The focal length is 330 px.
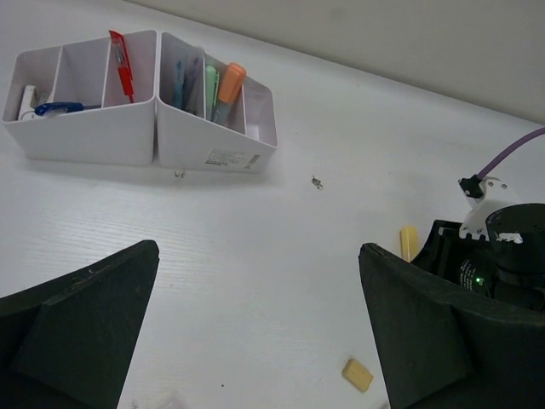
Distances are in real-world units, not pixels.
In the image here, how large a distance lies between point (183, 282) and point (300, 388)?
0.598ft

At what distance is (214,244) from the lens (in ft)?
1.360

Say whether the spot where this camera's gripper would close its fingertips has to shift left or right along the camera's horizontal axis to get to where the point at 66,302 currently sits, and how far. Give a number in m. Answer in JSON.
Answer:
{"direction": "left", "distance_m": 0.046}

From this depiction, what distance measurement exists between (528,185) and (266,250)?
22.39 inches

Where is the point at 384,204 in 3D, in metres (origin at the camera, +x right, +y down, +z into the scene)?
(0.181, -0.007, 0.520)

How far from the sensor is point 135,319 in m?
0.127

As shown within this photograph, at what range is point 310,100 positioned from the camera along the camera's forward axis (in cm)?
55.7

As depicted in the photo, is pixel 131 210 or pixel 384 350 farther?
pixel 131 210

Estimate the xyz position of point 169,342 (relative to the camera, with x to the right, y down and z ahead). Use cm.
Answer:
(-10.7, 14.3, 35.9)

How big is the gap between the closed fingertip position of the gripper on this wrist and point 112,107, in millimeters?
245

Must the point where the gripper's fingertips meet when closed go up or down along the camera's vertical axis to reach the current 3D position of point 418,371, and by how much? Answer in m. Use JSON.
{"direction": "down", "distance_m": 0.027}

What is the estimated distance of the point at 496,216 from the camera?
294 mm

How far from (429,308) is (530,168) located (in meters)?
0.779

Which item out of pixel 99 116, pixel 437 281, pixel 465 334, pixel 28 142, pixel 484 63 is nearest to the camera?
pixel 465 334

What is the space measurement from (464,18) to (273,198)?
427mm

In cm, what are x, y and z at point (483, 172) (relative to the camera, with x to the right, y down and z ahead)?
(25.2, -4.4, 38.8)

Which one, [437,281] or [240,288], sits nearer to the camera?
[437,281]

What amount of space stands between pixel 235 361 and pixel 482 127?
65.9cm

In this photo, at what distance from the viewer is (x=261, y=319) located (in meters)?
0.397

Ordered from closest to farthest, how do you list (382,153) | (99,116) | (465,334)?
1. (465,334)
2. (99,116)
3. (382,153)

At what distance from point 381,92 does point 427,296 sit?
61.0cm

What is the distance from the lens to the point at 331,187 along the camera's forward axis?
19.79 inches

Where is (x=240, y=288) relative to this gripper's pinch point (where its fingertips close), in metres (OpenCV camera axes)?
(-0.029, 0.078, 0.255)

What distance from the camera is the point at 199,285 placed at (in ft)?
1.283

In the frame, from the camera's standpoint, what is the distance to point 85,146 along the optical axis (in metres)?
0.368

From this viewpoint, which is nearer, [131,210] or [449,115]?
[131,210]

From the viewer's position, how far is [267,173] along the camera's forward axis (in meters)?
0.478
